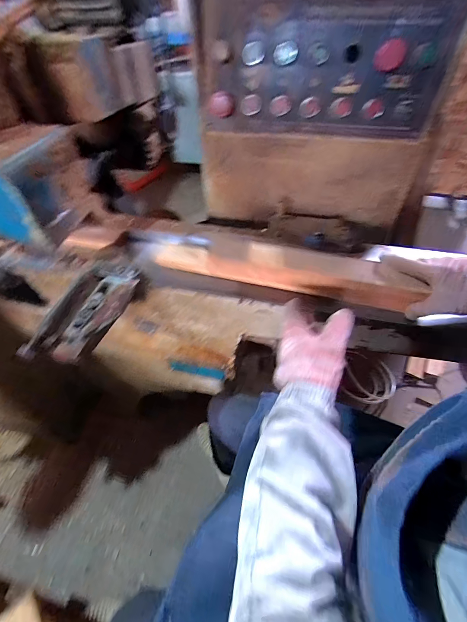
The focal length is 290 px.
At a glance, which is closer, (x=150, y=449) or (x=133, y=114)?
(x=133, y=114)

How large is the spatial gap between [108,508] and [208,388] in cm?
61.0

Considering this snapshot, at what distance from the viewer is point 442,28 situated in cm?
43.8

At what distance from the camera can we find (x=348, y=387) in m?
1.256

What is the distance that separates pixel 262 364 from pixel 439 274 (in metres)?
0.636

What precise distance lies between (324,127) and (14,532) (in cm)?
146.2

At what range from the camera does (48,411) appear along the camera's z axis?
1042 mm

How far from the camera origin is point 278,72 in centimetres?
52.5

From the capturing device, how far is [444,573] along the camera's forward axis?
0.160 m

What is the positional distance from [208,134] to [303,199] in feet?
0.823

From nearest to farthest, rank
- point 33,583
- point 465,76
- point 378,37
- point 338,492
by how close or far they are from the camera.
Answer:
point 338,492 < point 378,37 < point 33,583 < point 465,76

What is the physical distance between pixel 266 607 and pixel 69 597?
1.035m

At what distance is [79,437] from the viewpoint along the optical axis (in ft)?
3.557

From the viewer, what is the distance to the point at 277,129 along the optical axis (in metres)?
0.581

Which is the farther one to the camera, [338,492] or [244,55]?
[244,55]

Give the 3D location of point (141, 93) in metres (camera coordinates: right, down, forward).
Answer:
(-0.270, -0.641, 0.862)

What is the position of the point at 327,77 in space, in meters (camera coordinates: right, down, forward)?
(0.166, -0.411, 0.510)

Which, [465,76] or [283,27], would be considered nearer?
[283,27]

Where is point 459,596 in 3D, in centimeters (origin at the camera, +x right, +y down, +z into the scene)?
(11.5, 14.5, 14.8)

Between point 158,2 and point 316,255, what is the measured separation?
735mm

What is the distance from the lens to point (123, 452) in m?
1.110

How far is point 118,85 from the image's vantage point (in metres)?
0.756

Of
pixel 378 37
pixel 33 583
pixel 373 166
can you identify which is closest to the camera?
pixel 378 37
